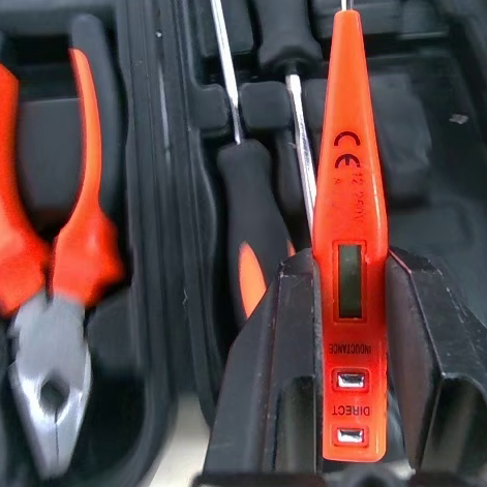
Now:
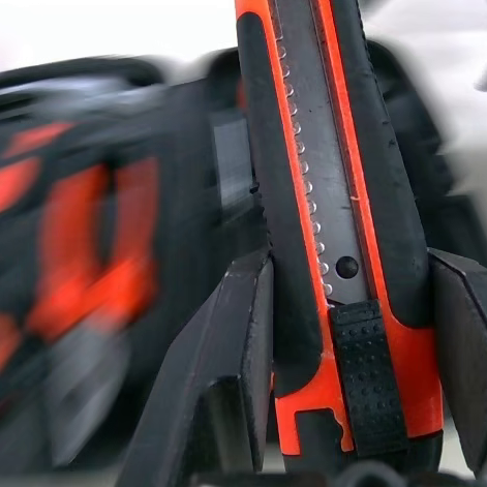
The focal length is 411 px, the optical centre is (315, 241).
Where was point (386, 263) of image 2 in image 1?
moved
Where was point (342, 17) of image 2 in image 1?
moved
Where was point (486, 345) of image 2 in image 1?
on the gripper
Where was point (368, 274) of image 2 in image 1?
moved
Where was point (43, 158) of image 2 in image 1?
out of view
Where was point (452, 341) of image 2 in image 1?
on the gripper
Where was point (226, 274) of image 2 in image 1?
on the gripper
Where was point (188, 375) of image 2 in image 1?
on the gripper
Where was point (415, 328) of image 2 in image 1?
moved
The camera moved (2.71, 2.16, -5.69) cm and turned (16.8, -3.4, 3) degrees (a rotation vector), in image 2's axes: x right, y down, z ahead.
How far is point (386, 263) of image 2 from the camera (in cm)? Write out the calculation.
In image 1: it moved, so can't triangulate
Depth ≈ 8.3 cm
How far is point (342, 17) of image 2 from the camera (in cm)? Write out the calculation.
In image 1: it moved, so can't triangulate
Depth ≈ 9.6 cm
